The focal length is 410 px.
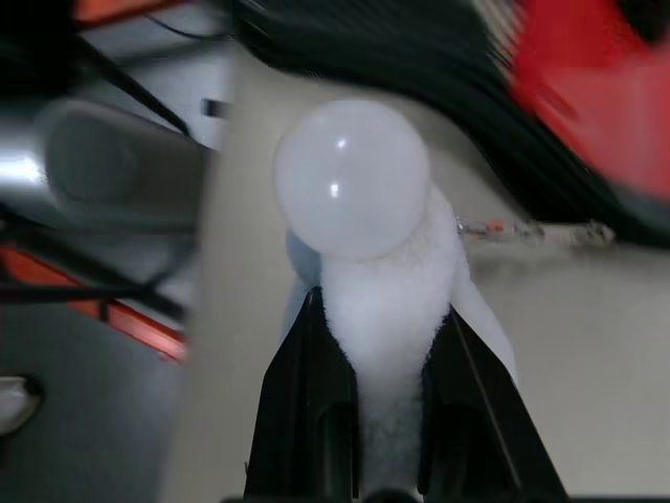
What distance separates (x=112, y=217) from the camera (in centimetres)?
30.3

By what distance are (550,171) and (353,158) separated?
12.0cm

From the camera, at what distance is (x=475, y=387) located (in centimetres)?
6.2

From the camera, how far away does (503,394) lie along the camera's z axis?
0.06m

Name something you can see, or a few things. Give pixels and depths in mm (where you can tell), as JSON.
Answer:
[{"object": "short chain", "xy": [523, 231]}, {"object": "pale fuzzy charm", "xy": [356, 178], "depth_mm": 67}]

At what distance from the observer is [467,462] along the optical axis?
0.202ft

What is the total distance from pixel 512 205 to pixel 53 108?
0.28 meters

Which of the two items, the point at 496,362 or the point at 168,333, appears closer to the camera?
the point at 496,362

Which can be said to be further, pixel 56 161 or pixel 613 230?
pixel 56 161

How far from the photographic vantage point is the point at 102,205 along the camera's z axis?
0.29 meters

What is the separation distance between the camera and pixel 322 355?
6.6 centimetres

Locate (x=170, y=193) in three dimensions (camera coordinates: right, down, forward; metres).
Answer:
(-0.133, -0.049, 0.344)

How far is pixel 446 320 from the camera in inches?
2.83

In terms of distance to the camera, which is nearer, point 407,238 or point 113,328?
point 407,238

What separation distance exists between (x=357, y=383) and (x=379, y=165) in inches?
1.39

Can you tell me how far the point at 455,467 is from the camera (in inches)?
2.43

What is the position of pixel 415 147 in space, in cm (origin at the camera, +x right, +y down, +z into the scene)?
(1.5, -1.8, 7.0)

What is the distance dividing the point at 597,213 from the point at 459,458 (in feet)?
0.43
